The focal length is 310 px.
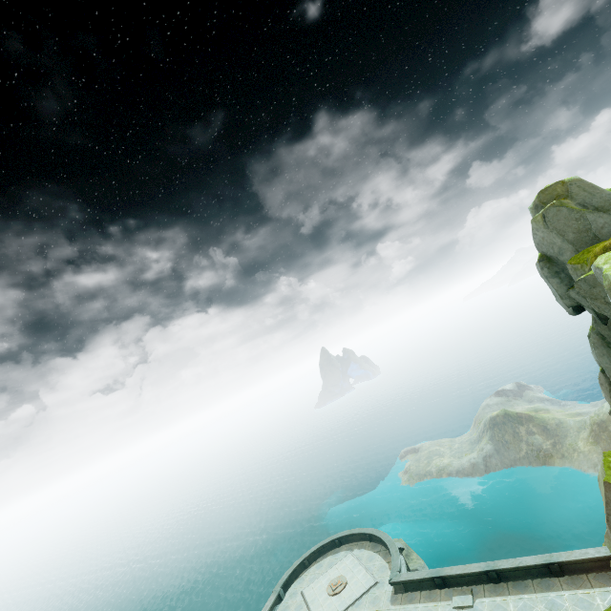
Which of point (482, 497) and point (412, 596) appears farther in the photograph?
point (482, 497)

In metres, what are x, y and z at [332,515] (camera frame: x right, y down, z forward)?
(5.82, 44.80, 65.31)

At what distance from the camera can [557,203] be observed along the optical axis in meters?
14.0

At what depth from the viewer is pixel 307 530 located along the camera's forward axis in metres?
69.9

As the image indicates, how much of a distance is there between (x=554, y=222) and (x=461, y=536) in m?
48.9

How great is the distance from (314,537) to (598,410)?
57.2 meters

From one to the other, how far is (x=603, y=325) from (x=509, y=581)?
17995 millimetres

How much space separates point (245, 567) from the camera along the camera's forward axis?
75.6 metres

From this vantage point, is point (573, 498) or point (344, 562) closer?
point (344, 562)

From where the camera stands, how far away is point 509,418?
5169cm

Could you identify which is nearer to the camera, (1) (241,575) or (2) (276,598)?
(2) (276,598)

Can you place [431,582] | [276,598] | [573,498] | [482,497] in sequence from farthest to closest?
[482,497] > [573,498] > [276,598] > [431,582]

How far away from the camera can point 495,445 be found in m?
51.8

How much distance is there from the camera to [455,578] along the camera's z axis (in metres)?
21.2

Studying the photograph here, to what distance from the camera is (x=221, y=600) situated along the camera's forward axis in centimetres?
6494

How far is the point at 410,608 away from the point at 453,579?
360cm

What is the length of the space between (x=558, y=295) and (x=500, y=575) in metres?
18.9

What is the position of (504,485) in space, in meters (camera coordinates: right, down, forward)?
(30.99, 28.02, 47.56)

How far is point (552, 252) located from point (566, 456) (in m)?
45.7

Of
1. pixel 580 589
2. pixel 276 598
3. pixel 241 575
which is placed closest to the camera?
pixel 580 589

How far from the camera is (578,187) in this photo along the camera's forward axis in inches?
564

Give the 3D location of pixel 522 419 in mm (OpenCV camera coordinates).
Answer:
(36347, 19092, 51125)

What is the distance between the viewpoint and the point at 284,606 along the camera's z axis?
2730 cm
